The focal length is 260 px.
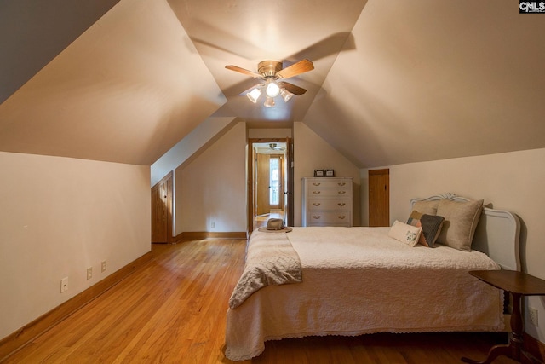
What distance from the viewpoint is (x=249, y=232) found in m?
5.49

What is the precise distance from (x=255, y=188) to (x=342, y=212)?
293cm

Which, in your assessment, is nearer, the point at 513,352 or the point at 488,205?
the point at 513,352

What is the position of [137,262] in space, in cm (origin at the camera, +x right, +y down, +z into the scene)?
(-184, 110, 359)

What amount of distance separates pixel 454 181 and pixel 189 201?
4.45m

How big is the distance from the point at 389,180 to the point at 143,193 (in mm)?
3683

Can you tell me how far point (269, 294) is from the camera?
186cm

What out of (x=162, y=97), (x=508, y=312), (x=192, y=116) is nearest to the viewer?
(x=508, y=312)

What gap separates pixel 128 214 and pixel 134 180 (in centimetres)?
46

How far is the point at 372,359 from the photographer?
180 cm

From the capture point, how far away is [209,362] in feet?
5.77

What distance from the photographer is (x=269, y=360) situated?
1.80 metres

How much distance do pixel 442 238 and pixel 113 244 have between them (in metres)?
3.47

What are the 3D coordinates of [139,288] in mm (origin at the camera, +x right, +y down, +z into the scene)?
(-1500, 1198, 2957)

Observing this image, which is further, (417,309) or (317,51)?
(317,51)

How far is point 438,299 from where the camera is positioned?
1.90 meters

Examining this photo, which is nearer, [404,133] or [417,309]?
[417,309]

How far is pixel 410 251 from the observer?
2.15m

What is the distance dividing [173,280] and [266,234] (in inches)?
54.0

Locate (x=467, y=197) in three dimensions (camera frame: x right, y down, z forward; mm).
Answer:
(1811, 143, 2445)

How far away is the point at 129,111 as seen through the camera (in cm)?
233

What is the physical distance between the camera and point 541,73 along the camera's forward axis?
1362 millimetres

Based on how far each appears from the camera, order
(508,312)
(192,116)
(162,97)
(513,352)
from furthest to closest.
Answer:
(192,116)
(162,97)
(508,312)
(513,352)
